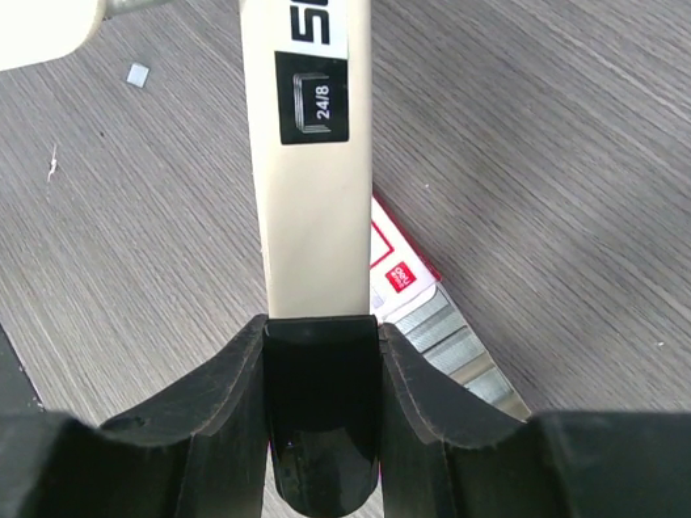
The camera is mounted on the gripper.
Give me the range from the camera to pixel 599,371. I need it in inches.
about 7.5 in
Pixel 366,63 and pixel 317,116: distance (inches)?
about 0.6 in
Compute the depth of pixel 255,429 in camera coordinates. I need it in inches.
about 4.5 in
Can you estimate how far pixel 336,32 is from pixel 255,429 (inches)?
about 3.4 in
